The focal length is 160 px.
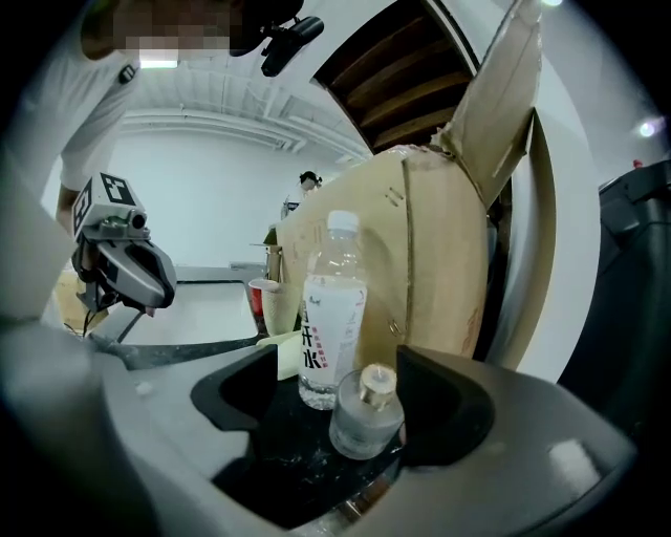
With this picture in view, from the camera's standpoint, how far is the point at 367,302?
169mm

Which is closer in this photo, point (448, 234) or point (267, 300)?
point (448, 234)

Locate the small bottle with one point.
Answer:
[367, 413]

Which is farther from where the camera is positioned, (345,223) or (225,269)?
(225,269)

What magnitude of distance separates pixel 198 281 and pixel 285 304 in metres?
0.523

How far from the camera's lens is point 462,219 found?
131 millimetres

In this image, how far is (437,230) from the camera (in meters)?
0.113

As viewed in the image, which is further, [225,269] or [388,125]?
[388,125]

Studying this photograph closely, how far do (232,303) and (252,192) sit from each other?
2294mm

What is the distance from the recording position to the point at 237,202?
2.040 m

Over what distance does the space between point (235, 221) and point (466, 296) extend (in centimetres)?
264.0

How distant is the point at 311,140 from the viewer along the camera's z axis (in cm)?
204.9

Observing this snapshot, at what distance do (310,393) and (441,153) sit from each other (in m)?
0.274

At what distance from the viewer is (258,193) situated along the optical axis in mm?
2169

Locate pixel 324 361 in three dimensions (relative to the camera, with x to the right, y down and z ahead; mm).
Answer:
(-11, 88, 139)

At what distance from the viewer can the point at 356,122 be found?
4.436ft

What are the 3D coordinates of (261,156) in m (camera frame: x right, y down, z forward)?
(-1.153, -1.743, 2.043)

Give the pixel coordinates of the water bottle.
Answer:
(330,314)

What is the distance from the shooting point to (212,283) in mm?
563
